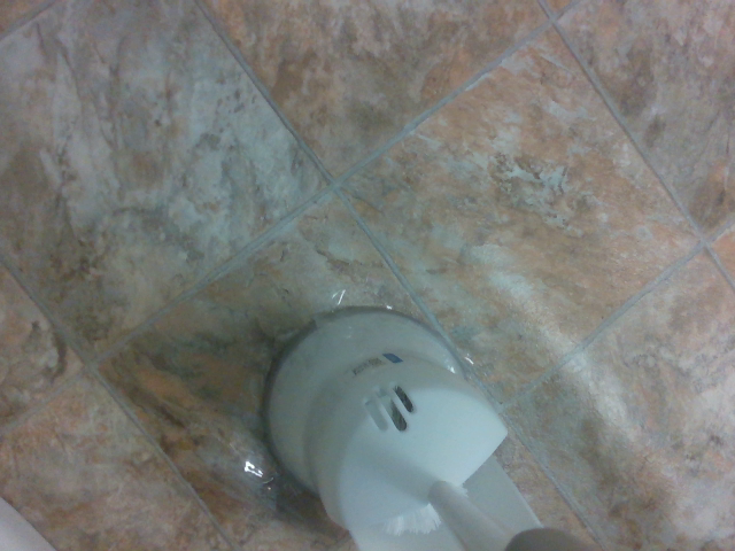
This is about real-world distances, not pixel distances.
How distant is the spot at pixel (209,124) from the spot at pixel (503,257)?
Answer: 223 millimetres
Distance of the spot at pixel (209,124) from camera < 230 millimetres? (Y/N)
Answer: N
Need depth of the spot at pixel (625,217) from the camera.
Answer: 513 millimetres
How far is the spot at pixel (75,26) from where the picture was taken?
Answer: 449 millimetres
